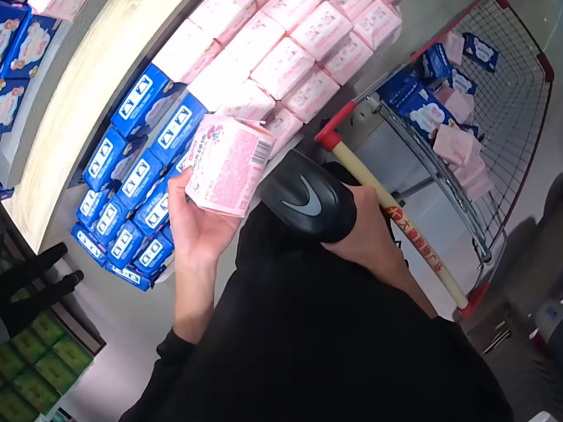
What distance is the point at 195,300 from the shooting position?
1.107 ft

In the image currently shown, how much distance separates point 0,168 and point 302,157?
695 mm

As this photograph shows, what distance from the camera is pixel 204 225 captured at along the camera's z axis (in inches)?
13.54

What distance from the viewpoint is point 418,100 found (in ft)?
1.68

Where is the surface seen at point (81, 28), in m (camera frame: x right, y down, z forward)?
(-0.349, -0.336, 0.329)

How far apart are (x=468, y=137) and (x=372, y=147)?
0.78 metres

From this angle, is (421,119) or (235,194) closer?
(235,194)

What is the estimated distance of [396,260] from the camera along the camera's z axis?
314 mm

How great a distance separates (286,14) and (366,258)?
1.349ft

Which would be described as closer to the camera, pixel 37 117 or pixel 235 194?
pixel 235 194

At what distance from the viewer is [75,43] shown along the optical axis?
346 millimetres

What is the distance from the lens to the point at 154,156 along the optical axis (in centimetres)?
50.4

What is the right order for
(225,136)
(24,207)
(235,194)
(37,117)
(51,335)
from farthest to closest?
(51,335)
(24,207)
(37,117)
(235,194)
(225,136)

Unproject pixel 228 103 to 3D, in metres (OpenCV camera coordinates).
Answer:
(-0.089, -0.187, 0.455)

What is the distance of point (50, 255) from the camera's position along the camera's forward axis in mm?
1793

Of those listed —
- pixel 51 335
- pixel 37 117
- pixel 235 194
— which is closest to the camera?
pixel 235 194

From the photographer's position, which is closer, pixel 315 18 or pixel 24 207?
pixel 315 18

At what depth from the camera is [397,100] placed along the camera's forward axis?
1.793ft

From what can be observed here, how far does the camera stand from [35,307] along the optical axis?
5.393 feet

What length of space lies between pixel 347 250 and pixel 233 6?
407mm

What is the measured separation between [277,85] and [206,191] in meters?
0.26

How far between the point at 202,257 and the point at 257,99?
0.928ft

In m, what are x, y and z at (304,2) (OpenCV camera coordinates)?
(0.054, -0.362, 0.392)
